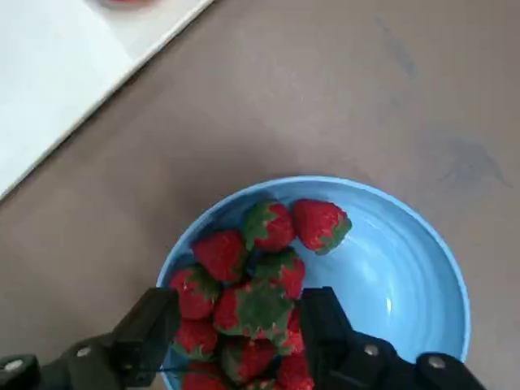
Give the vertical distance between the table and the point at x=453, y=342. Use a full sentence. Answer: Measured up from the table, the point at x=453, y=342 is at 2.3cm.
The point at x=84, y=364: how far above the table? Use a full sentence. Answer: Relative to the table, the height of the point at x=84, y=364 is 13.0cm.
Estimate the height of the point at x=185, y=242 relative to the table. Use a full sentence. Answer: Measured up from the table, the point at x=185, y=242 is at 2.4cm.
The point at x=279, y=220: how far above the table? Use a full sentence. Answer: Measured up from the table, the point at x=279, y=220 is at 3.2cm.
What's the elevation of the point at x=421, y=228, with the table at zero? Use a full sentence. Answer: Measured up from the table, the point at x=421, y=228 is at 2.5cm.
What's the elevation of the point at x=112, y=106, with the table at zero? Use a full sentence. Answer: The point at x=112, y=106 is 0.0cm above the table.
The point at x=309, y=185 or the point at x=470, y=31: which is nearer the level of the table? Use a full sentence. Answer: The one that's lower is the point at x=470, y=31.
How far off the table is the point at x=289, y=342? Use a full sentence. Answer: Measured up from the table, the point at x=289, y=342 is at 3.5cm.
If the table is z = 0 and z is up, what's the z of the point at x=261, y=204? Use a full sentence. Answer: The point at x=261, y=204 is 2.2cm above the table.
